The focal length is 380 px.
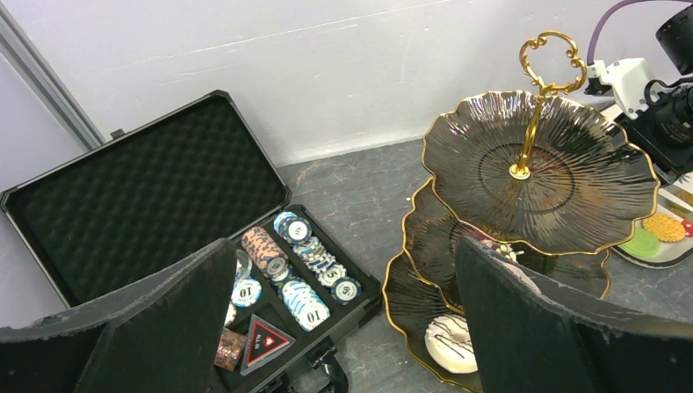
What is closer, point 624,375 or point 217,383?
point 624,375

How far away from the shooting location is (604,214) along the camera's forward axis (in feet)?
0.88

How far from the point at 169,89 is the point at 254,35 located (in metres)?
0.17

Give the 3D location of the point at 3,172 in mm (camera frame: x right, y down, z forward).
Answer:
(-458, -32, 506)

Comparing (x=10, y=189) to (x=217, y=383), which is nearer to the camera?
(x=217, y=383)

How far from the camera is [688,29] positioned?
14.88 inches

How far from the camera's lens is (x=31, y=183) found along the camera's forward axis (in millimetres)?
499

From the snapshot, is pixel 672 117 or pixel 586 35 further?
pixel 586 35

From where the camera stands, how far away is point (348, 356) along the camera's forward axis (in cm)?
46.6

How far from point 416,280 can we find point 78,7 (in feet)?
2.00

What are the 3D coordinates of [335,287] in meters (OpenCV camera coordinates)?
(-0.015, 0.116, 0.488)

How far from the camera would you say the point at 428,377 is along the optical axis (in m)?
0.43

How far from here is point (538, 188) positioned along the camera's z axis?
302 millimetres

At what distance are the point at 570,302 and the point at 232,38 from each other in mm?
625

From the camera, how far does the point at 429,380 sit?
433 mm

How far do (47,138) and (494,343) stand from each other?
71.8 cm

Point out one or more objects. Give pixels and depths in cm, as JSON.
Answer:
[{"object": "stand", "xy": [540, 163], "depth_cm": 31.7}]

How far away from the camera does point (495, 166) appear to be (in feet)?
1.05
